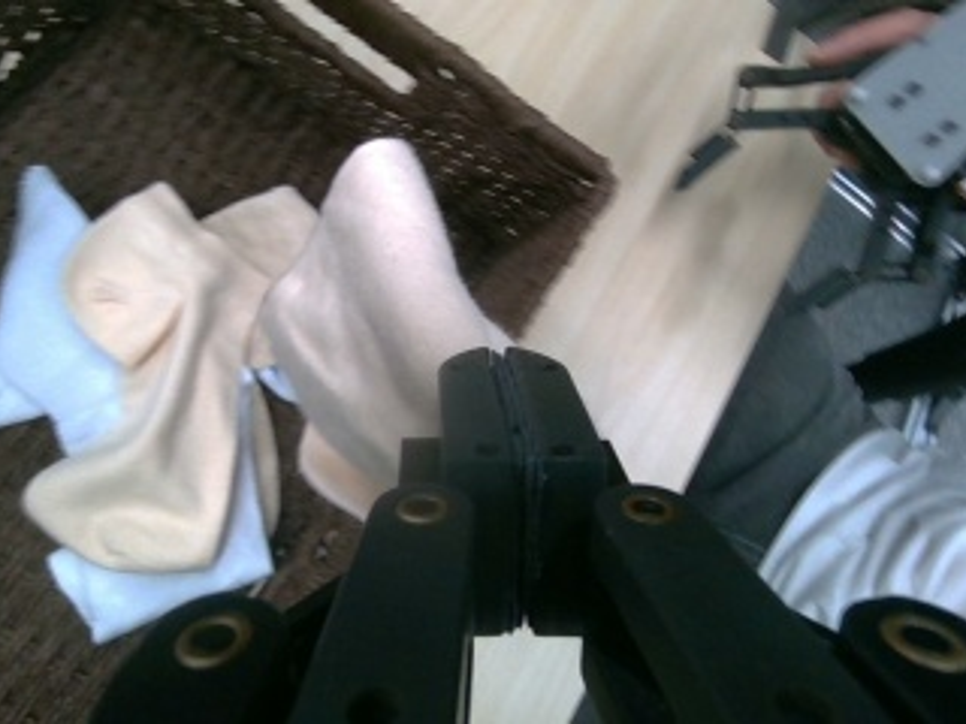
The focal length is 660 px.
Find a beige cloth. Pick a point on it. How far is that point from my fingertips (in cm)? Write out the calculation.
Where the fingertips would meet: at (490, 405), depth ≈ 11.4 cm
Beige cloth: at (131, 502), depth ≈ 27.3 cm
Ahead = object depth - fingertip depth = 27.3 - 11.4 = 15.9 cm
Right of the fingertips ≈ -13.6 cm
Down from the fingertips ≈ 5.1 cm
Total distance = sqrt(ahead^2 + right^2 + down^2) = sqrt(15.9^2 + (-13.6)^2 + 5.1^2) = 21.5 cm
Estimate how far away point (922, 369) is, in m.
0.58
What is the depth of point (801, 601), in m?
0.43
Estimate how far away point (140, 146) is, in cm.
32.7
